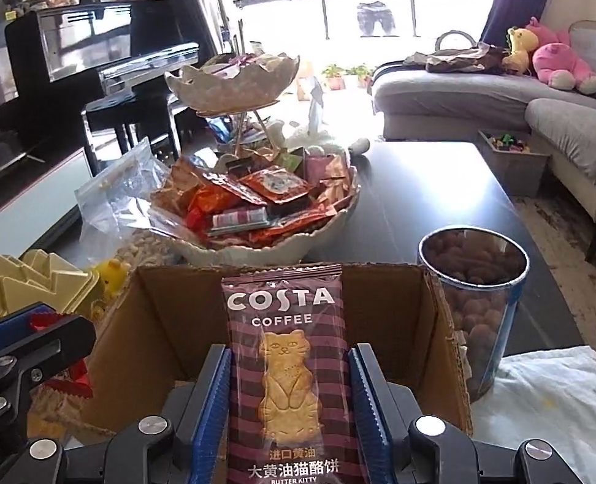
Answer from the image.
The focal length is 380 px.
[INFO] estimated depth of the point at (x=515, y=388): 1.0 feet.
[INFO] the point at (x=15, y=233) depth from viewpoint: 3.6 feet.
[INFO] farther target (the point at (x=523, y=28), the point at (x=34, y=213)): The point at (x=523, y=28).
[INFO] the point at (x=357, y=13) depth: 11.5 feet.
